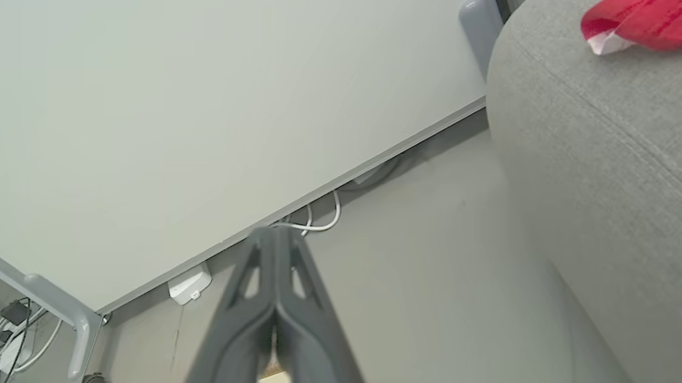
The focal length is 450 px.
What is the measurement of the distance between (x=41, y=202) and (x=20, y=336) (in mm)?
683

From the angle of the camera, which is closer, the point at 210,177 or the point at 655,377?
the point at 655,377

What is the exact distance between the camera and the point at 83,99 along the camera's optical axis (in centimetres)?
65.8

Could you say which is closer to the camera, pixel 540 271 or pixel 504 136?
pixel 504 136

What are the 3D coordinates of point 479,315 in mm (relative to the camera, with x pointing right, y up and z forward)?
(183, -166, 613)

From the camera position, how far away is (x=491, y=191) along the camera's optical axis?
75.7 cm

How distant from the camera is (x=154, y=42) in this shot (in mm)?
635

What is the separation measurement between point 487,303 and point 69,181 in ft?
2.317

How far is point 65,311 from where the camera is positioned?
883mm

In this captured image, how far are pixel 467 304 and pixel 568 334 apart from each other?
0.126m

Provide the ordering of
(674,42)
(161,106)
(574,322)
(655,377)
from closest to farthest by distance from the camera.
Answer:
(674,42)
(655,377)
(574,322)
(161,106)

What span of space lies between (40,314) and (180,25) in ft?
3.471

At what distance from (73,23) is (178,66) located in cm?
15.5

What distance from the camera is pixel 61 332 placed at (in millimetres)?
1096

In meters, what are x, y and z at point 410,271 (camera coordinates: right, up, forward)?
(0.107, -0.127, 0.719)

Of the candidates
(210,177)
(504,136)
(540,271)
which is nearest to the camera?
(504,136)

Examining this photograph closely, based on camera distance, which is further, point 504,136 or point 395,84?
point 395,84

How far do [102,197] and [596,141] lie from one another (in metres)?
0.757

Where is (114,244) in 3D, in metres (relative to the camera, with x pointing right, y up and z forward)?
(-0.451, -0.106, 0.831)

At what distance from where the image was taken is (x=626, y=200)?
0.266 metres

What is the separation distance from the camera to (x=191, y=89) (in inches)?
27.02

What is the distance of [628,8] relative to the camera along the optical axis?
0.275m

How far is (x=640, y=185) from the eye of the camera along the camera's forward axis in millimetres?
257
